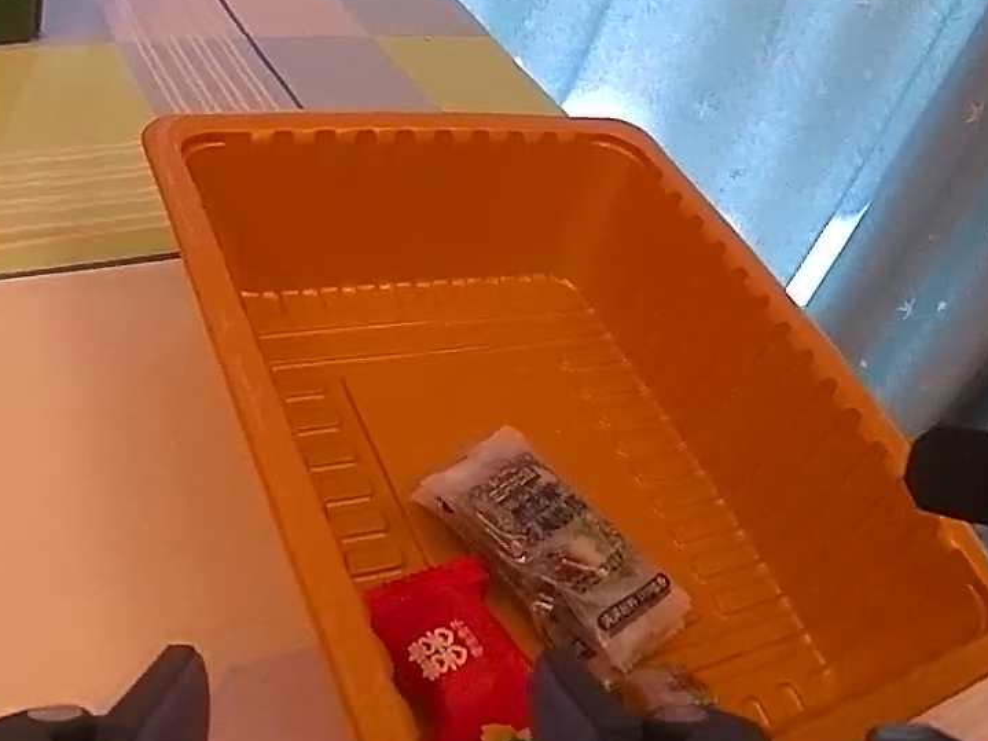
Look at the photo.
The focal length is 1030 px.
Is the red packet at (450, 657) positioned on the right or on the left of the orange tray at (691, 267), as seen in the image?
left
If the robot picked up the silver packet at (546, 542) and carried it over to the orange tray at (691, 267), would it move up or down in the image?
up
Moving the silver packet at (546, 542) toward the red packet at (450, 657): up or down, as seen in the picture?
down
